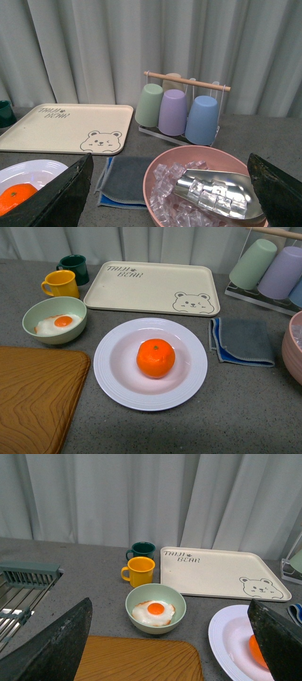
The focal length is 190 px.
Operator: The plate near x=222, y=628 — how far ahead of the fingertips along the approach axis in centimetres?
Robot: 20.9
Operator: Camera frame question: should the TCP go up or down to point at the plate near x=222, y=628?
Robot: down
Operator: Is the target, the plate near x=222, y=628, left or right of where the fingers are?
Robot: right
